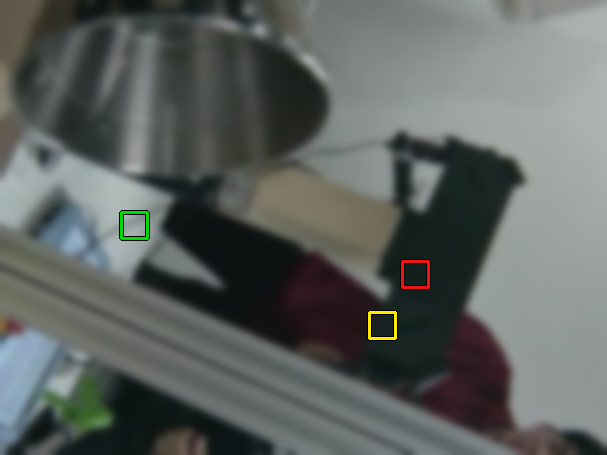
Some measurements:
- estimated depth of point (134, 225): 1.24 m
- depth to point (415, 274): 1.23 m
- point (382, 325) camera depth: 1.19 m
